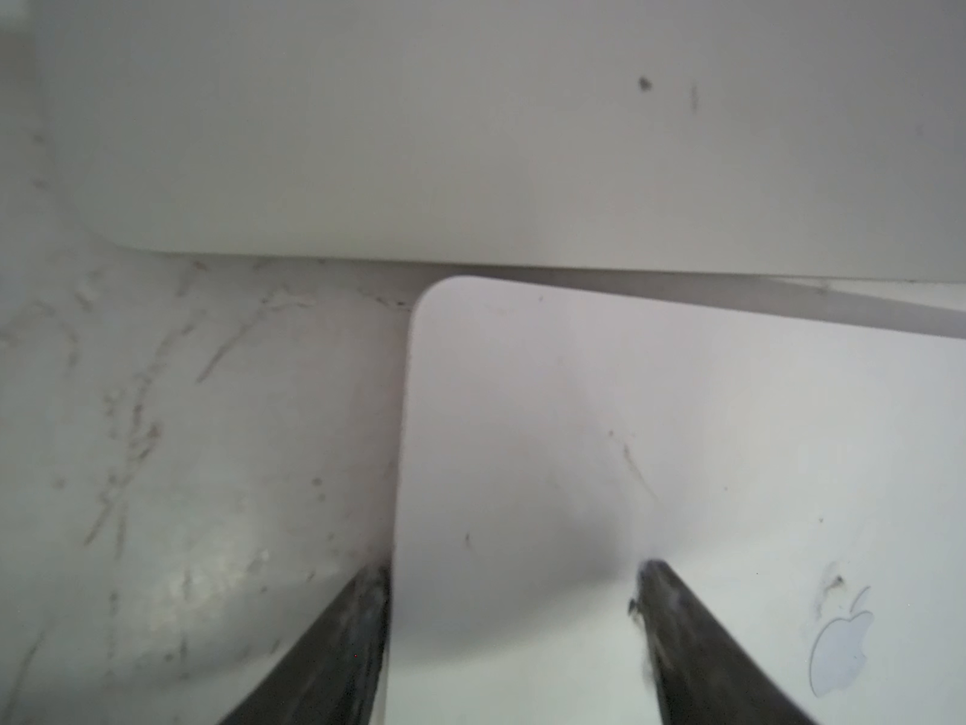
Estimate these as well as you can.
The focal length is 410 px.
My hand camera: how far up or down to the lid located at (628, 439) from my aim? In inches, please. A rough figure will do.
Shift 1 inch up to line up.

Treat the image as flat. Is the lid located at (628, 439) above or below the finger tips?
The lid located at (628, 439) appears above the finger tips in the image.

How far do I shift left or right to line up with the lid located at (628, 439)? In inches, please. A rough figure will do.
Should be 1 inch to the right.

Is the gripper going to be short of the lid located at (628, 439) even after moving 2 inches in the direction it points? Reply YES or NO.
NO

